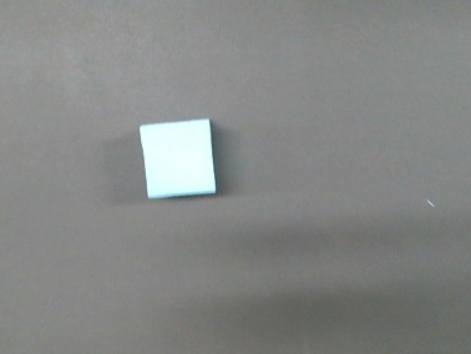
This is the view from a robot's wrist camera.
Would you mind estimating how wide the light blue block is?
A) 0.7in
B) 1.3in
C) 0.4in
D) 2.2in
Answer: D
